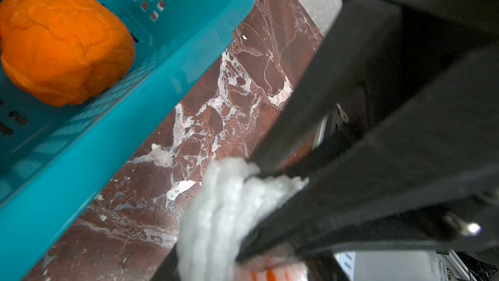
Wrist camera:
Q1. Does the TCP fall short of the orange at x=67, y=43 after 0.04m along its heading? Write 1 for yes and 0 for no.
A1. 1

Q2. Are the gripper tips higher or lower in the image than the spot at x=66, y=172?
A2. Lower.

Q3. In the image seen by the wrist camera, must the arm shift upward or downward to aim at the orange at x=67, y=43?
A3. Up.

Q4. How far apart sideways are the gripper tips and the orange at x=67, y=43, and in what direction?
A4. 0.096m to the left.

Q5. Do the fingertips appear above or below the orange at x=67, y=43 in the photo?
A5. Below.

